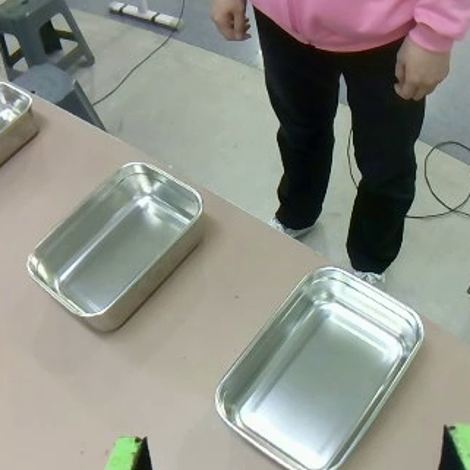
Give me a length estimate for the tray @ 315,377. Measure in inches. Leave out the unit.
7.3
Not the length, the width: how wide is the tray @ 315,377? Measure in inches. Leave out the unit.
5.1
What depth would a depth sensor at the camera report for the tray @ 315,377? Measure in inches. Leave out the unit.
20.4
